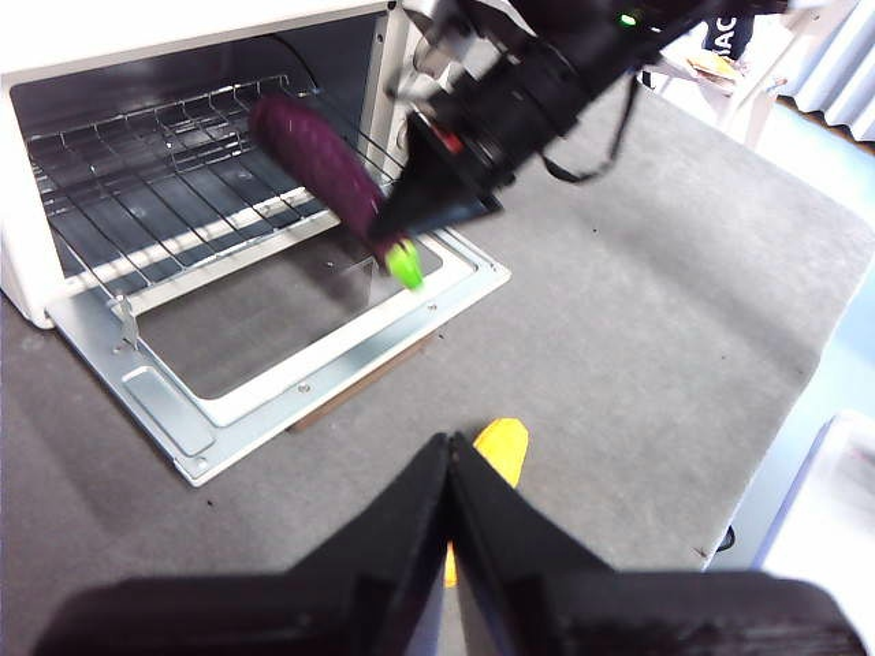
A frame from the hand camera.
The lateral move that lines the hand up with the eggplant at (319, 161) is 0.091 meters to the left.
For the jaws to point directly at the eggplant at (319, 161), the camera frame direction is up.
